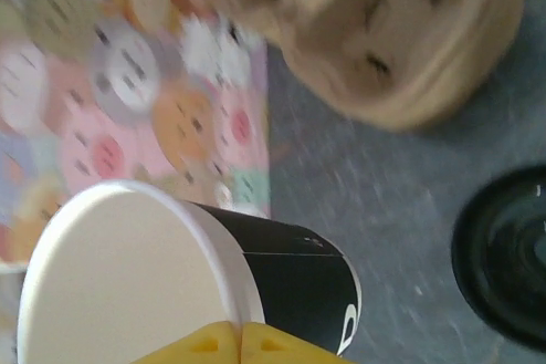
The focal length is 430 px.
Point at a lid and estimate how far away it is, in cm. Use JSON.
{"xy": [522, 231], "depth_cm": 20.6}
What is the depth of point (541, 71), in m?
0.246
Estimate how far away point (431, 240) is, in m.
0.282
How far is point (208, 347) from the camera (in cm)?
8.0
